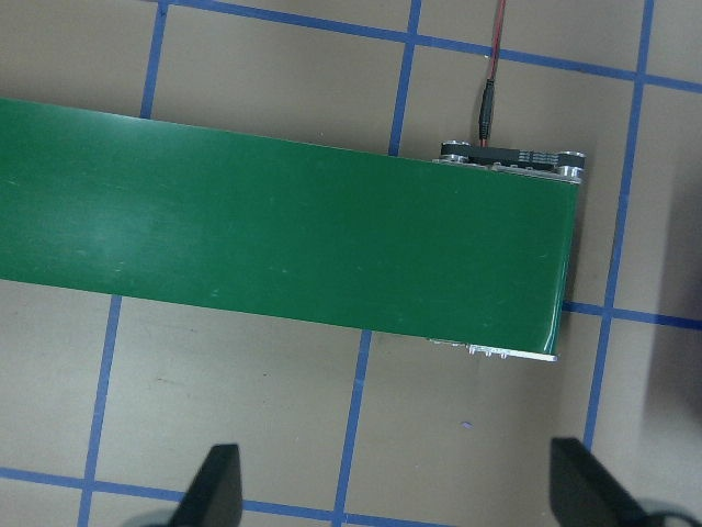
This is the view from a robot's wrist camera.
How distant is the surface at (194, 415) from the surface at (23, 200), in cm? around 24.2 centimetres
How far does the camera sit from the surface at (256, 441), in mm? around 492 millimetres
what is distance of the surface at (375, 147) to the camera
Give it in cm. around 49.4 centimetres
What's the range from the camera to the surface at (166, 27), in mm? around 483 millimetres
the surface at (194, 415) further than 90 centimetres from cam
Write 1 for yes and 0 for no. 0
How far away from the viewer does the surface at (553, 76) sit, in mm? around 502 millimetres
